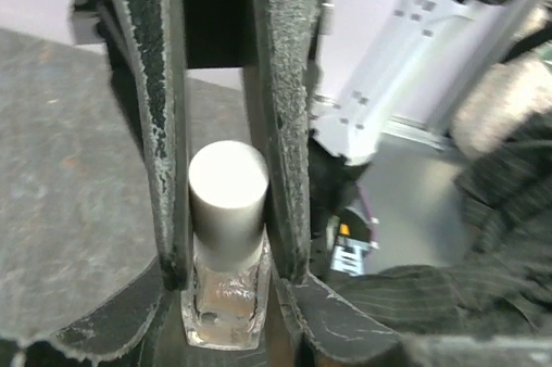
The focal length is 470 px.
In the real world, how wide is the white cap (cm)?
1.4 centimetres
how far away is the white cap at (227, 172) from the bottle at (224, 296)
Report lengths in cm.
4.2 centimetres
